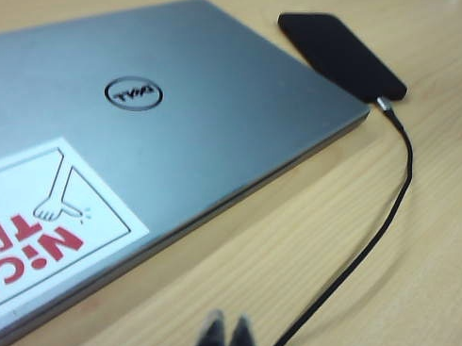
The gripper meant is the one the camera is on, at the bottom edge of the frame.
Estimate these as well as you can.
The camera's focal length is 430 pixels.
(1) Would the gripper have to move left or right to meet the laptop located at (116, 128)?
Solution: It's left for the laptop located at (116, 128).
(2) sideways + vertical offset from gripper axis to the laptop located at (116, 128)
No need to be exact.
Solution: Move the gripper 0.09 m to the left and 0.04 m down.
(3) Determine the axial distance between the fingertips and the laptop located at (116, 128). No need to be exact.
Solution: 0.19 m.
